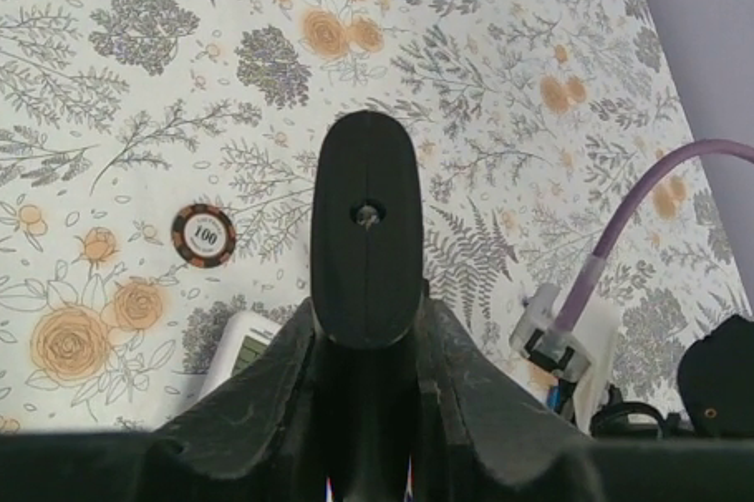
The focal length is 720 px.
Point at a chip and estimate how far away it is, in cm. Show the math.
Pixel: (204, 234)
Edges: (173, 236), (236, 236)
Size in pixels = 236 − 173 = 63 px
Physical size ≈ 3.8 cm
Distance = focal length × physical size ÷ size in pixels = 720 × 3.8 ÷ 63 = 43.4 cm
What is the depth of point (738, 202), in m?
0.834
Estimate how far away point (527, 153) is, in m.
0.645
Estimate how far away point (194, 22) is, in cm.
46.9
